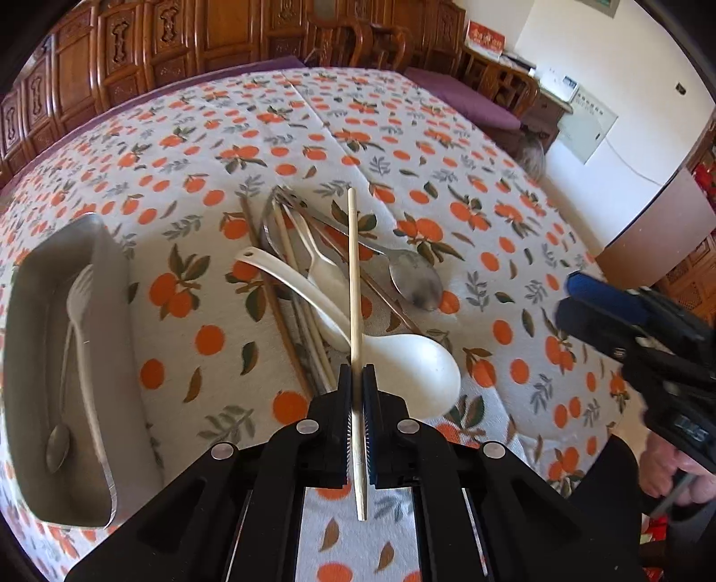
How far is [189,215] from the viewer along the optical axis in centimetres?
20.1

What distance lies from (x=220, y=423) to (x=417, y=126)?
1.416 ft

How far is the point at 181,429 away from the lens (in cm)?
13.0

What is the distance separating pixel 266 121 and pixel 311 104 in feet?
0.29

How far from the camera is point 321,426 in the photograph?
0.08 meters

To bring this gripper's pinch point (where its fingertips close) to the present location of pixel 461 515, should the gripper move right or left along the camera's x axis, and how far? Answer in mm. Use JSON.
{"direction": "right", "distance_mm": 23}

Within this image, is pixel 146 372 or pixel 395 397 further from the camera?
pixel 146 372

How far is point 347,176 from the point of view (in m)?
0.25

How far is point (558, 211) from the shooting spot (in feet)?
1.06

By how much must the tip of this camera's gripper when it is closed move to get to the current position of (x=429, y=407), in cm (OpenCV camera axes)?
(4.1, 2.4, 1.5)

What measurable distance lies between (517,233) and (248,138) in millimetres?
331

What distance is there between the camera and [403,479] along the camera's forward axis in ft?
0.21

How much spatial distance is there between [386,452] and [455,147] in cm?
39.8

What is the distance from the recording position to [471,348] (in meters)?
0.19

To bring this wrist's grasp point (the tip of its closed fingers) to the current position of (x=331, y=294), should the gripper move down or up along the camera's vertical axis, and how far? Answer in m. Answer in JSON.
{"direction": "up", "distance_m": 0.041}

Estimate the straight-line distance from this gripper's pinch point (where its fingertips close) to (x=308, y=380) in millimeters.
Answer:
43

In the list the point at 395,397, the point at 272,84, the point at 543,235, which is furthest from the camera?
the point at 272,84

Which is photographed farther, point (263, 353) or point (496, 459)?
point (263, 353)

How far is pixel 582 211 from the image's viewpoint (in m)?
1.17

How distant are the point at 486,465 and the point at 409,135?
38.1cm

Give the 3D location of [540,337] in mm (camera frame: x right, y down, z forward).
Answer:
(164, 30, 206)

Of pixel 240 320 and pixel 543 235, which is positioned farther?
pixel 543 235

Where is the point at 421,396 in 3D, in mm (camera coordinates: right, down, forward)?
(37, 54, 152)

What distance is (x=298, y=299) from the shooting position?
7.20 inches

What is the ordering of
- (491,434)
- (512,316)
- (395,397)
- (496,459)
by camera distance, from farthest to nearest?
(512,316), (491,434), (395,397), (496,459)

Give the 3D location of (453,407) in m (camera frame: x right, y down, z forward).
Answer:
(0.064, 0.068, 0.167)

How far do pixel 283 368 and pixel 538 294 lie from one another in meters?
0.24
